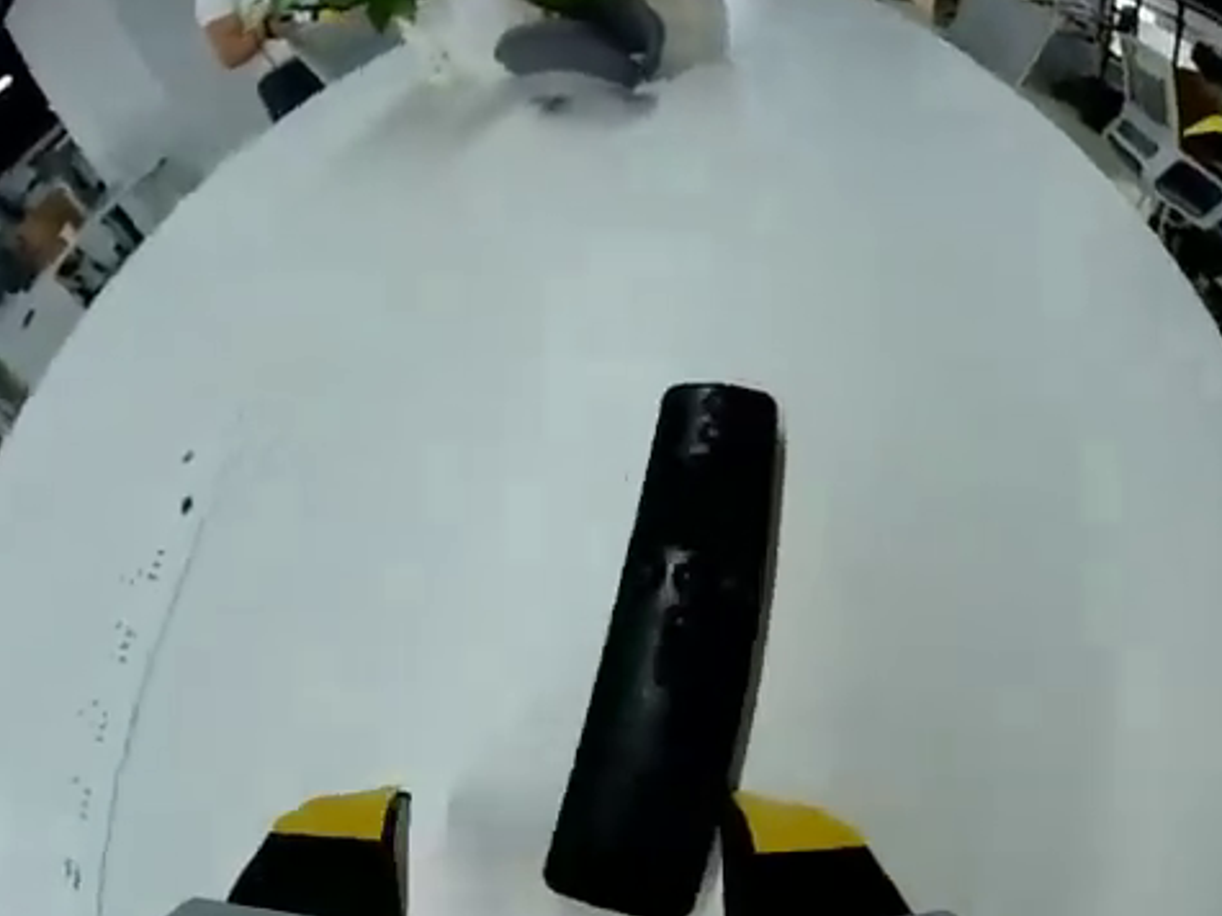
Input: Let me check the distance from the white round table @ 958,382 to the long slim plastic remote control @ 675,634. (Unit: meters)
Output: 0.148 m
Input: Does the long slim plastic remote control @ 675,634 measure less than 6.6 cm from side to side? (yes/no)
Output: yes
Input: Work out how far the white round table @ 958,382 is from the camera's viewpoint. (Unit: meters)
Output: 0.164 m
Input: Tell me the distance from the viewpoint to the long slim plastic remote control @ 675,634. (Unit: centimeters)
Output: 13.7 cm
